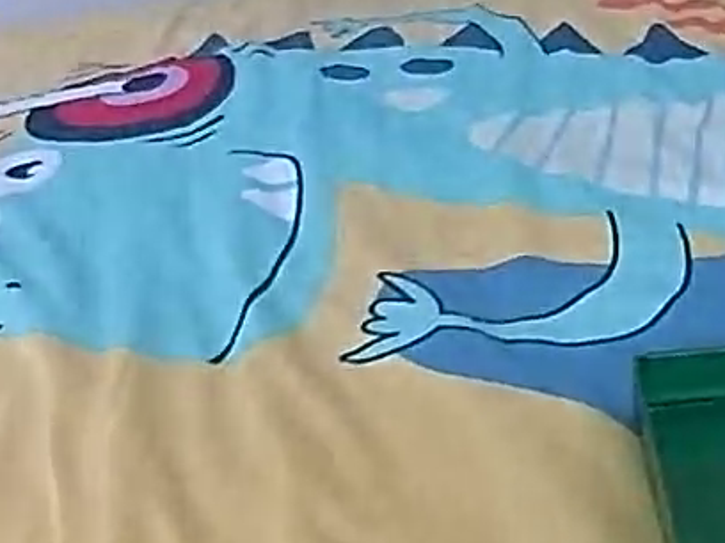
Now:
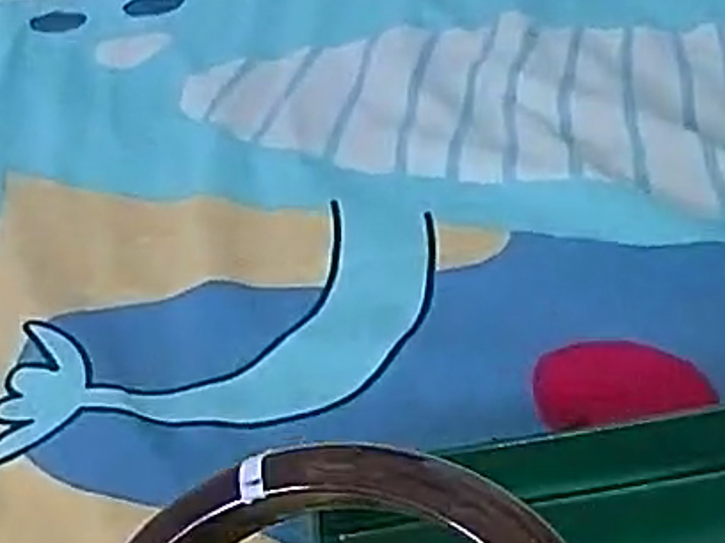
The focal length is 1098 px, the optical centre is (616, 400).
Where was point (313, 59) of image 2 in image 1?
[571, 116]
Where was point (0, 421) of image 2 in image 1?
[370, 333]
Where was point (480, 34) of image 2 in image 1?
[700, 108]
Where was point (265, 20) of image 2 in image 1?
[525, 85]
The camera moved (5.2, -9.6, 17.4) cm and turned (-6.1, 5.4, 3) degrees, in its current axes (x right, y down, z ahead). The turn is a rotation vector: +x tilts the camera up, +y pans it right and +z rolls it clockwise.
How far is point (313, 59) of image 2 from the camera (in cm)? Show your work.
In image 1: (571, 116)
Lens distortion: too large to triangulate
Depth ≈ 57.9 cm
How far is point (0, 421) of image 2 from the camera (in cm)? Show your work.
In image 1: (370, 333)
Lens distortion: too large to triangulate
Depth ≈ 37.8 cm
